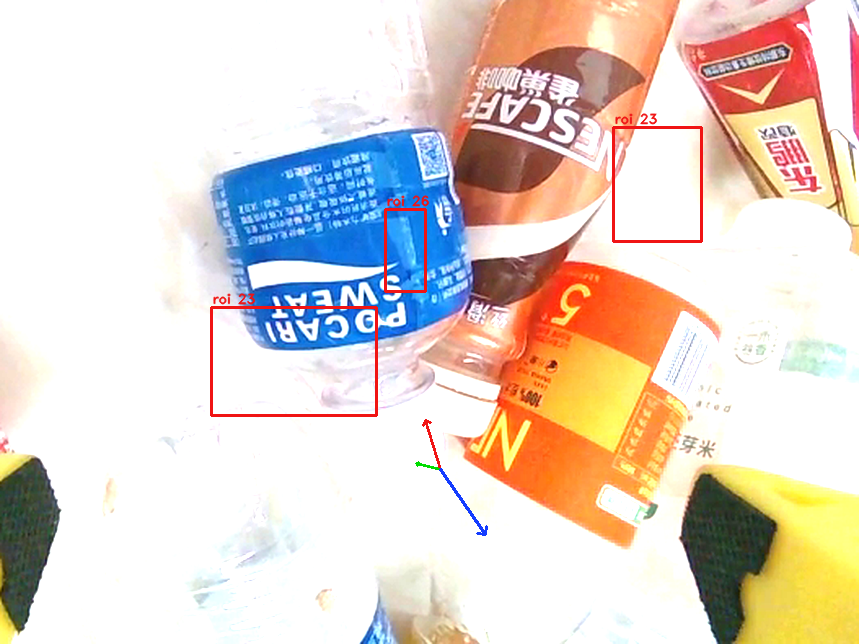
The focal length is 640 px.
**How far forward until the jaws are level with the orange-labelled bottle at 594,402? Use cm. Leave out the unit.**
8.5

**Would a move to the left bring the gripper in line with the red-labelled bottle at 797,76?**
Nope

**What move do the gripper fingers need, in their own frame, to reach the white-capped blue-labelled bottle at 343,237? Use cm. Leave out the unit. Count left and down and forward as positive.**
+0.6, -1.1, +6.5

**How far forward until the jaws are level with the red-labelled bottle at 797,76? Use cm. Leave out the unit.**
18.9

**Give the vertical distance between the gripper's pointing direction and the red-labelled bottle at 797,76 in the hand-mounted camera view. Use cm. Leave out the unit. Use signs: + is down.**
-2.7

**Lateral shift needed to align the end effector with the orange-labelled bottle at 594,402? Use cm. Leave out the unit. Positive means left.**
-6.8

